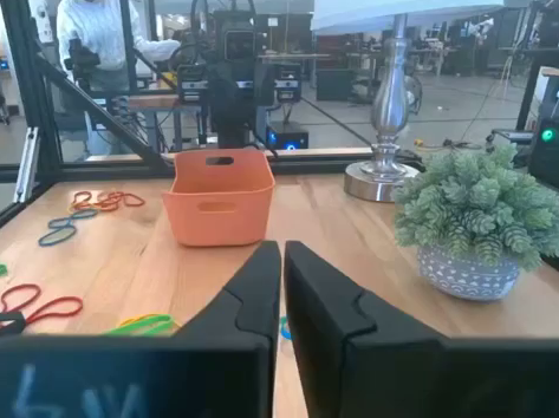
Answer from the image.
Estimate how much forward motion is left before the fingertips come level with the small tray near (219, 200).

33.1 cm

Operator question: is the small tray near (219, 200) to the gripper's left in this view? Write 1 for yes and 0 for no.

1

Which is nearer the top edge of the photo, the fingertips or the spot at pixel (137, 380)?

the fingertips

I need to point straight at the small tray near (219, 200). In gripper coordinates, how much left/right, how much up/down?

left by 4.0 cm, then down by 9.7 cm

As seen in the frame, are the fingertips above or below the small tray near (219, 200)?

below

